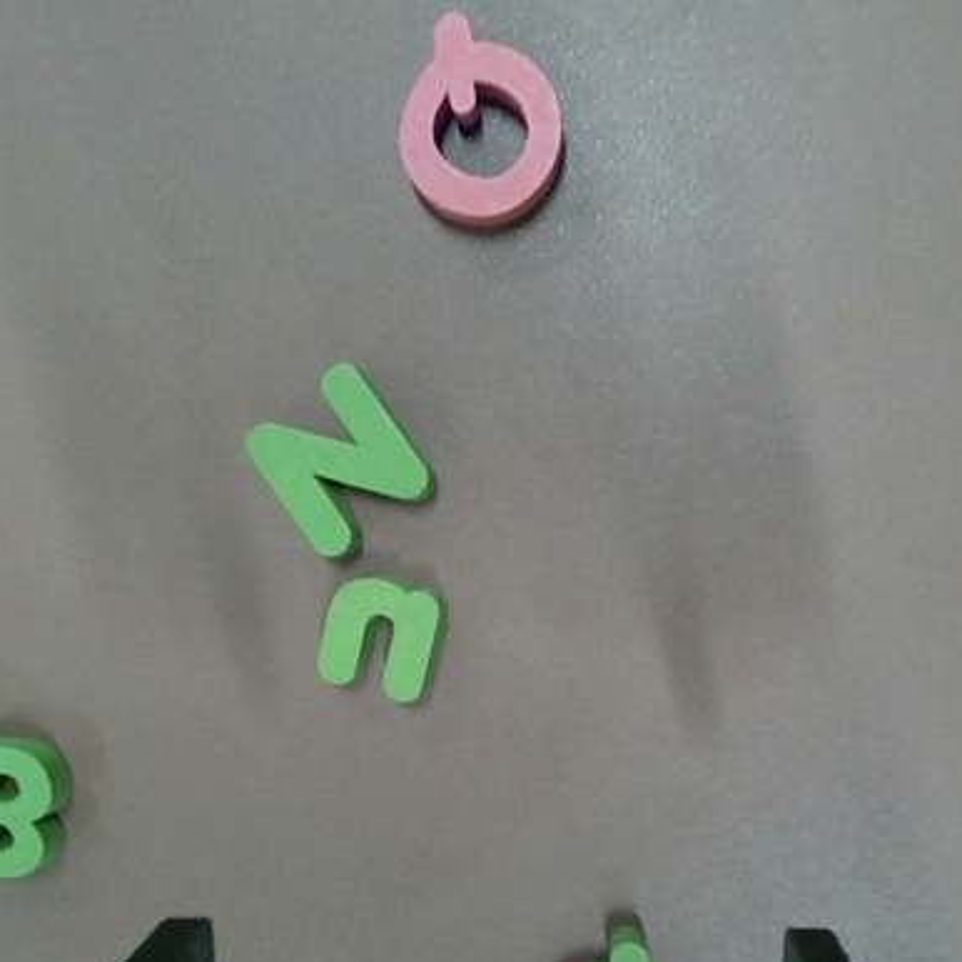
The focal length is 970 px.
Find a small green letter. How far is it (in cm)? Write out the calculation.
Position in the image: (8, 783)
Endpoints: (9, 738), (9, 878)
Apparent span = 878 - 738 = 140 px
Real span: about 3.3 cm
Distance = focal length * real span / apparent span = 970 * 3.3 / 140 = 22.9 cm
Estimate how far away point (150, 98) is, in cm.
20.2
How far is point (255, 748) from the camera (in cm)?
21.9
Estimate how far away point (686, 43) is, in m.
0.192
